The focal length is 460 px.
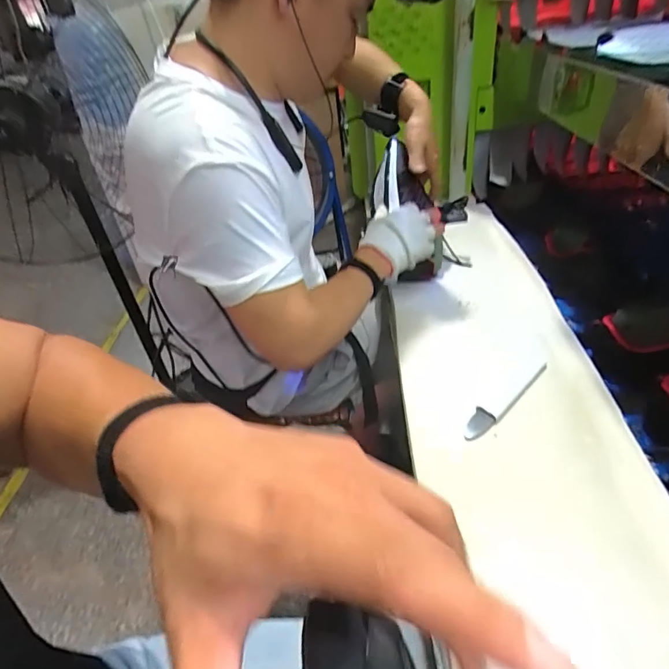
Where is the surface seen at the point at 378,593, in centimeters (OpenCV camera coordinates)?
(1.3, 7.6, 13.6)

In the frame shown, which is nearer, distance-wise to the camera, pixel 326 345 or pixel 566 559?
pixel 566 559

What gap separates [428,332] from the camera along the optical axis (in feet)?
2.27

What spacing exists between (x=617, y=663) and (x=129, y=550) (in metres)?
1.24

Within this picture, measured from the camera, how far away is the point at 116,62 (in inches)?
68.12

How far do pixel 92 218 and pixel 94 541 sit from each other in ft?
2.90

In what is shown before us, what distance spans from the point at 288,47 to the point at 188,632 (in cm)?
63.8

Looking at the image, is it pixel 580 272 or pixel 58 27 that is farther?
pixel 58 27

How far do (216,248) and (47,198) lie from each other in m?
0.84

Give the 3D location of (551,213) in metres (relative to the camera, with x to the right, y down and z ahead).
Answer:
(0.494, -0.276, 1.054)

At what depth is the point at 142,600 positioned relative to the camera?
1118mm

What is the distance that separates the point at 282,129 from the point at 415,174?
0.831 ft

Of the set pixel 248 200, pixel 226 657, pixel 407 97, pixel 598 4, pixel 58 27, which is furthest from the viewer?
pixel 58 27

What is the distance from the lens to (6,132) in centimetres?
96.7

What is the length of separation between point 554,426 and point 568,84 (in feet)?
2.27

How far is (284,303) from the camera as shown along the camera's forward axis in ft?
1.82

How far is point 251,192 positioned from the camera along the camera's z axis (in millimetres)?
512

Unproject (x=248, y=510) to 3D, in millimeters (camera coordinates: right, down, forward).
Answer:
(-32, 66, 174)

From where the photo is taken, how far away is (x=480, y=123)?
973 mm

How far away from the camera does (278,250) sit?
21.42 inches

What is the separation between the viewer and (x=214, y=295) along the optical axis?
55.1cm

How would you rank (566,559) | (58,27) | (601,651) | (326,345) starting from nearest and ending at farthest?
(601,651)
(566,559)
(326,345)
(58,27)

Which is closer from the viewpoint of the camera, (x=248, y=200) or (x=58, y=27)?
(x=248, y=200)
